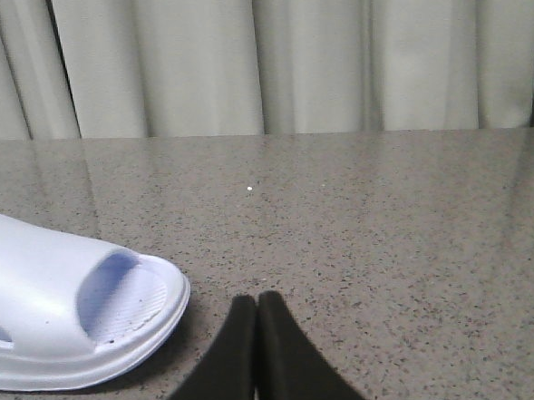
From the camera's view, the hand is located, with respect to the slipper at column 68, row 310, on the right.
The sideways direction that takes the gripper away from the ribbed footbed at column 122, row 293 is right.
